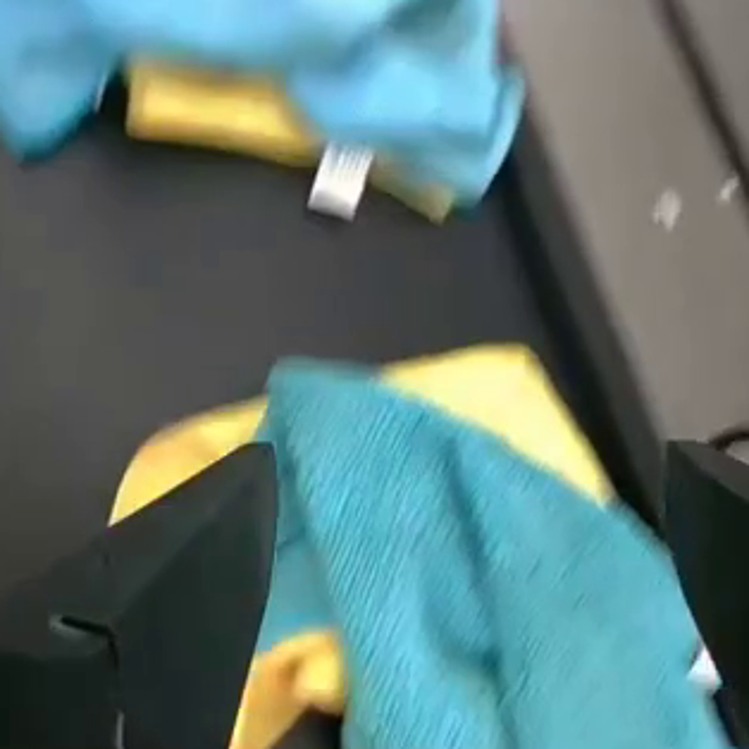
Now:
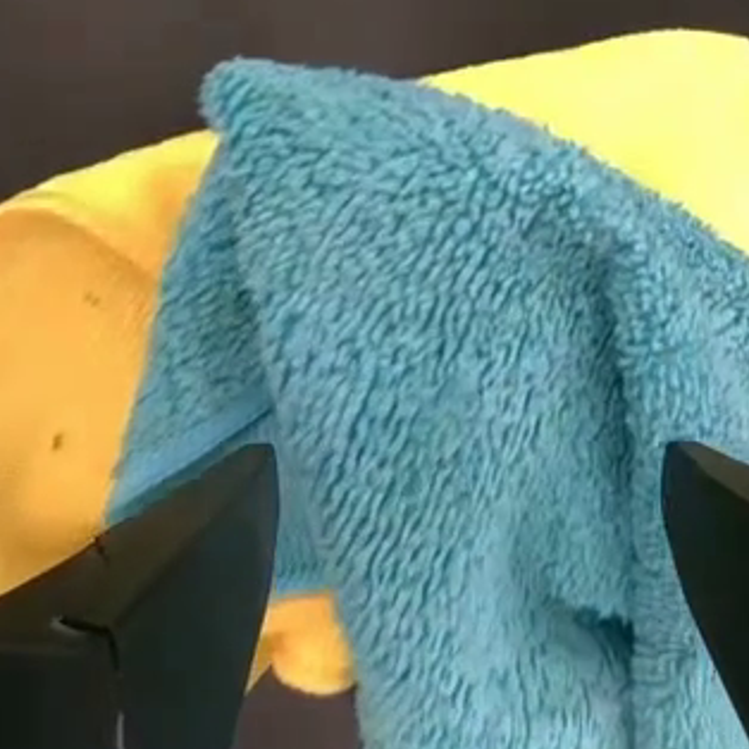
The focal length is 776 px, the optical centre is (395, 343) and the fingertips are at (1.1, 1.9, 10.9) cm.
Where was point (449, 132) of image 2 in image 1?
[376, 388]
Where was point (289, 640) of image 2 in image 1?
[305, 662]
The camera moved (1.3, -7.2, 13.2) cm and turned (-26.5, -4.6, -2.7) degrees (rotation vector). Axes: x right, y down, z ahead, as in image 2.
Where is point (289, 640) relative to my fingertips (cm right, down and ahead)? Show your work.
Match in image 1: (305, 662)
Lens distortion: small
With the camera's turn undone = (305, 662) rotated by (26.5, 4.6, 2.7) degrees = (367, 283)
Parallax in y = 283 - 640 = -357 px
Pixels from centre = 283 - 343 = -60 px
Depth = (focal length · move down - pixels from centre · move ahead) / parallax = (776 · (-7.2) - (-60) · 13.2) / (-357) = (-5587.2 - (-792)) / (-357) = -4795.2 / (-357) = 13.4 cm
Right of the camera = (x - centre x) · depth / focal length = (289 - 395) · 13.4 / 776 = -1.8 cm
Down from the camera = (y - centre y) · depth / focal length = (640 - 343) · 13.4 / 776 = 5.1 cm
From the fingertips = (right, down, depth) - fingertips = (-1.8, 5.1, 13.4) - (1.1, 1.9, 10.9) = (-2.9, 3.2, 2.5) cm
If I closed now, would that point be between the fingertips? no
